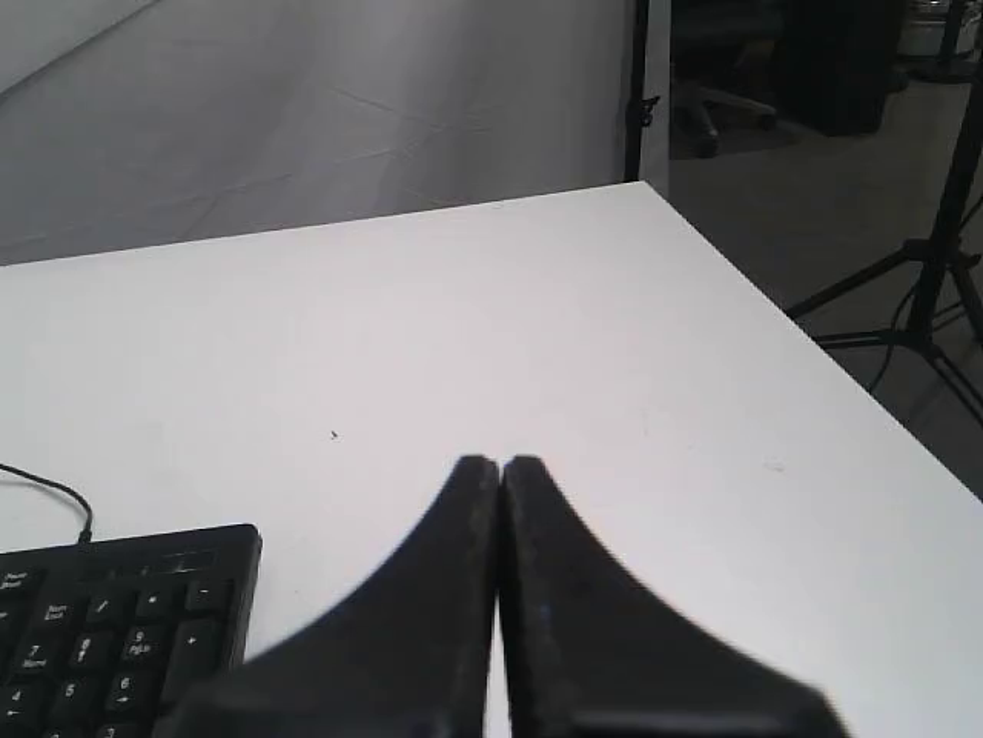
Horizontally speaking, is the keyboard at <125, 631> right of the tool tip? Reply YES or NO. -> NO.
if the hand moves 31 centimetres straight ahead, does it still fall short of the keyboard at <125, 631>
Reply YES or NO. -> NO.
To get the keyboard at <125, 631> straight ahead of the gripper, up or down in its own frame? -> Down.
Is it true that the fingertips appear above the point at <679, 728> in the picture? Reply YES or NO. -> YES.
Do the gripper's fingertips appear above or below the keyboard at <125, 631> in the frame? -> Above.
